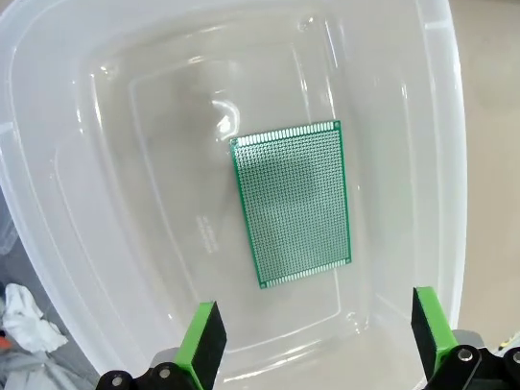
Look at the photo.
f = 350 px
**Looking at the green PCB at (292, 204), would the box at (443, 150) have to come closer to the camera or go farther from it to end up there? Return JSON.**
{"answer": "farther"}

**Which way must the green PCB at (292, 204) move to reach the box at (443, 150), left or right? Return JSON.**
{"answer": "right"}

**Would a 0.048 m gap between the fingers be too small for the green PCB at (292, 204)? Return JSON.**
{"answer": true}

